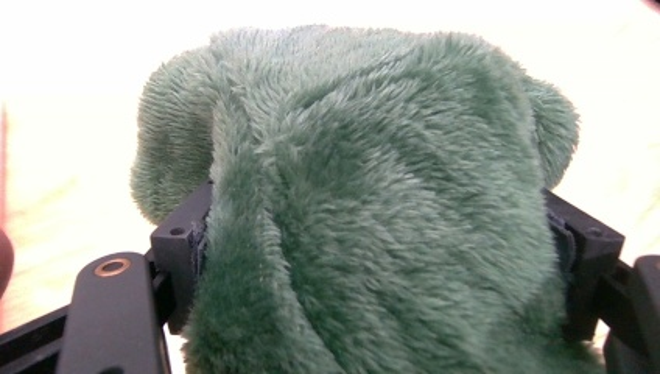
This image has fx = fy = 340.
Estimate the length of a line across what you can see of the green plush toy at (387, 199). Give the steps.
Real size ~ 10.5 cm
Opposite edges: (136, 199), (542, 199)
Size in pixels = 542 - 136 = 406 px
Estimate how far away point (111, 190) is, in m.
0.164
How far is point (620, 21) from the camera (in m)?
0.266
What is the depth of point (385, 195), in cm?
6.5
